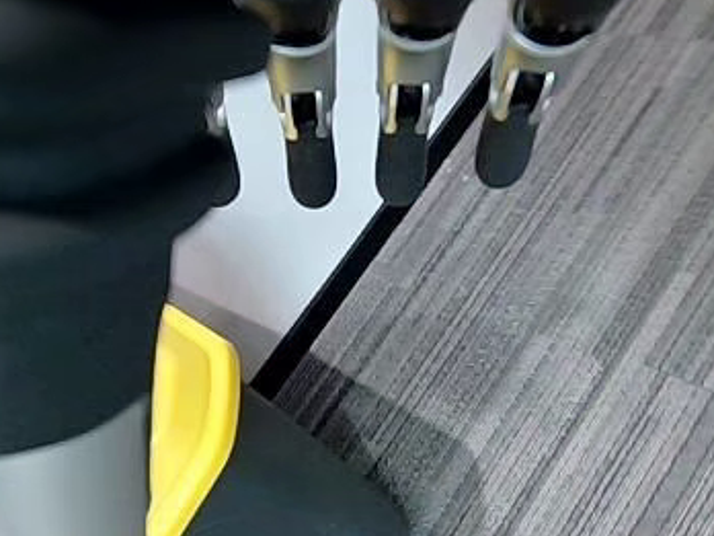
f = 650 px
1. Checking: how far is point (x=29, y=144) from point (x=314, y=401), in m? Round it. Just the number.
0.79
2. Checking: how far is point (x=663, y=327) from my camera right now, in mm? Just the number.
716
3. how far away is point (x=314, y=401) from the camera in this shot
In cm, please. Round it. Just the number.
81
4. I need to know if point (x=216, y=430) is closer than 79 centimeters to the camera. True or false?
true
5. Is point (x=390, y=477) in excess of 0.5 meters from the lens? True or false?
true
